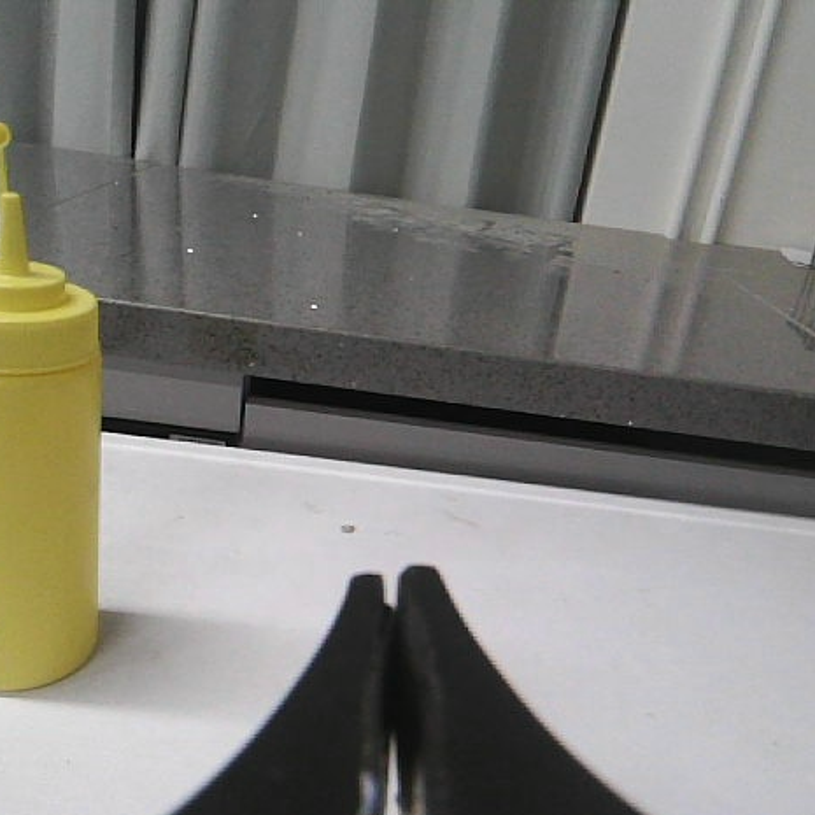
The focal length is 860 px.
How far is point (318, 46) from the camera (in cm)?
112.1
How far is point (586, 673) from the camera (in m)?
0.423
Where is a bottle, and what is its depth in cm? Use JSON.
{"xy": [9, 332], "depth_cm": 30.2}
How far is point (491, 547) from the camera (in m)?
0.522
